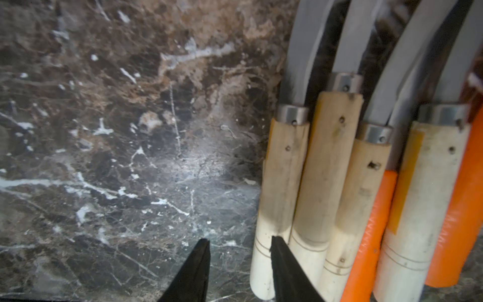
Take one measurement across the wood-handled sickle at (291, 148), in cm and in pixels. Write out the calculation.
Physical size: about 2.0 cm
Edge pixels: (268, 144), (306, 151)
Apparent size = sqrt((306 - 268)^2 + (151 - 144)^2) = 39 px
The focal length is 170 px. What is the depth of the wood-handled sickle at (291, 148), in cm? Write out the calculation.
Depth = focal length * physical size / apparent size = 170 * 2.0 / 39 = 8.7 cm
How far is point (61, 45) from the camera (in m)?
0.098
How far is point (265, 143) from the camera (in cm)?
11.0
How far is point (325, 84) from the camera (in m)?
0.095
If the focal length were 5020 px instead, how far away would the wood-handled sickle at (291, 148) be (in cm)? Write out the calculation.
Depth = focal length * physical size / apparent size = 5020 * 2.0 / 39 = 257.4 cm
